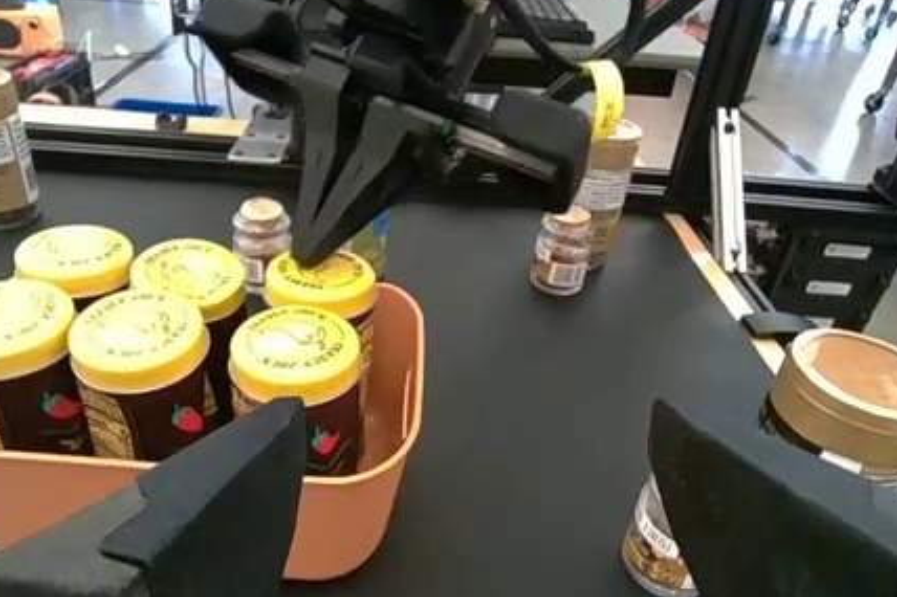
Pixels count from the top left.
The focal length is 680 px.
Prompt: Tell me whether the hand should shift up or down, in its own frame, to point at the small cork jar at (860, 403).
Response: Move the gripper down.

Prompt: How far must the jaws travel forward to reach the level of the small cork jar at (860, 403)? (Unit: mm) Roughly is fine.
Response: Around 128 millimetres to go.

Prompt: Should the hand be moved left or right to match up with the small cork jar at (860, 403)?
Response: Going by the photo, right.

